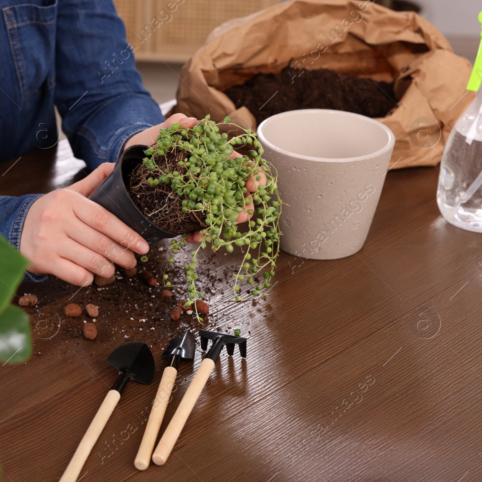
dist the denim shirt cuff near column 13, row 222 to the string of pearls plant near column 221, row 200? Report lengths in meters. 0.225 metres
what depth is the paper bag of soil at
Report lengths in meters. 1.272 metres
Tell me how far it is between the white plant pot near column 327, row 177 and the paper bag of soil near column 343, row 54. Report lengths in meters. 0.387 metres
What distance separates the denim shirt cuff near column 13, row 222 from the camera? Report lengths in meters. 0.948 metres
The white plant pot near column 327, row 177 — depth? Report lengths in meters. 0.943 metres
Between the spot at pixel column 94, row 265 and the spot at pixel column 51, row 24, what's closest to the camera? The spot at pixel column 94, row 265
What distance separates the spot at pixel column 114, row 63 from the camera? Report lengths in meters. 1.242 metres
